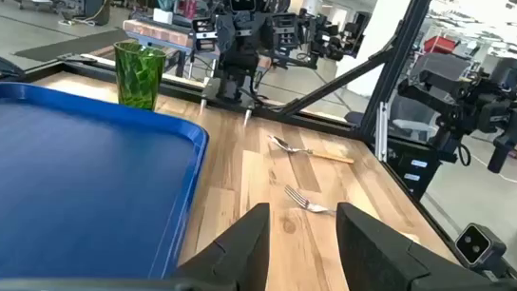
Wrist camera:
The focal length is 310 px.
- depth reading for the fork near (311, 207): 45 centimeters
- lateral correction for the fork near (311, 207): right
